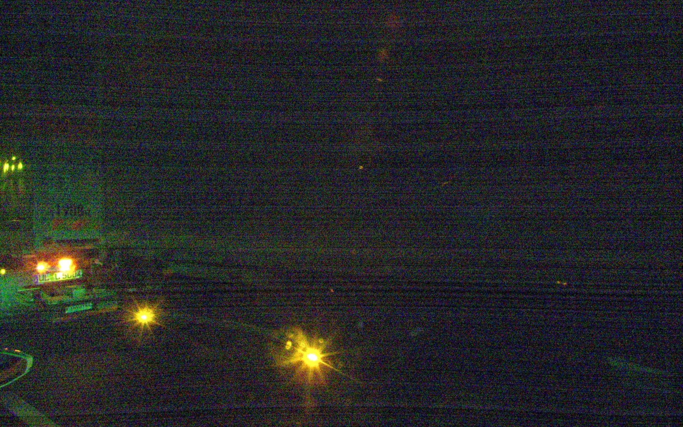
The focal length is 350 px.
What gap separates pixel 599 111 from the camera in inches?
53.5

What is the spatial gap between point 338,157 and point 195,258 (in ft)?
4.75

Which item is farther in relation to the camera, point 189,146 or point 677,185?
point 189,146

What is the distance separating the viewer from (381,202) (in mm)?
1663

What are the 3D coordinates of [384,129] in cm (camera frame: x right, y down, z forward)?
(20, -41, 167)

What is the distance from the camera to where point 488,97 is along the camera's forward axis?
1.45 metres

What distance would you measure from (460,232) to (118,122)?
3042 mm

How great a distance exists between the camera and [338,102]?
180cm

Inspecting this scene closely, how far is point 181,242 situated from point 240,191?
0.77 metres

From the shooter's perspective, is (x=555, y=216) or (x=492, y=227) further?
(x=492, y=227)

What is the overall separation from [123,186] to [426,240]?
2.71 m

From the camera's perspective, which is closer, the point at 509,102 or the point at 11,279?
the point at 509,102

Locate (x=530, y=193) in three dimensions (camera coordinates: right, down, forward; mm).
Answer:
(725, -100, 1346)

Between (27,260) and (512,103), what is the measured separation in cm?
574

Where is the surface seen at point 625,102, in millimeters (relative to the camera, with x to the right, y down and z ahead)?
(1000, -398, 1231)

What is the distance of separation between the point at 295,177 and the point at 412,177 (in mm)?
714

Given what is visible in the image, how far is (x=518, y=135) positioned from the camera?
1.38 meters

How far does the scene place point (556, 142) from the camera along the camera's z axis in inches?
54.2

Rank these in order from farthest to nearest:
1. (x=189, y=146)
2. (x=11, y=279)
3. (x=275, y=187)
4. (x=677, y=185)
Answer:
(x=11, y=279), (x=189, y=146), (x=275, y=187), (x=677, y=185)

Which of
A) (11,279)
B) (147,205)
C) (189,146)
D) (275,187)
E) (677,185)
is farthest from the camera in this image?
(11,279)

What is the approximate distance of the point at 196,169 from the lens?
2532 millimetres

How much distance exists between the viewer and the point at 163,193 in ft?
8.91

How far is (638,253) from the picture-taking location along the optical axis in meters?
1.20
